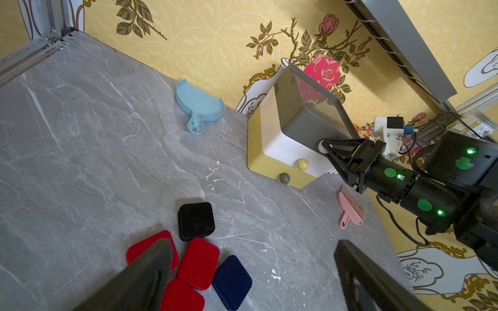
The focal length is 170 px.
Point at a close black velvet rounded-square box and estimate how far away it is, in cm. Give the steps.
Position in the image: (196, 218)
Edges: (178, 223), (213, 219)
Apparent span = √((213 - 178)² + (223 - 219)²) = 35 px
Physical span ≈ 6.0 cm
Depth = focal length × physical span / apparent span = 170 × 6.0 / 35 = 29.1 cm
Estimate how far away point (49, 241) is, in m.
0.217
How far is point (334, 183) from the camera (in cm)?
68.8
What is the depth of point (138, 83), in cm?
42.5
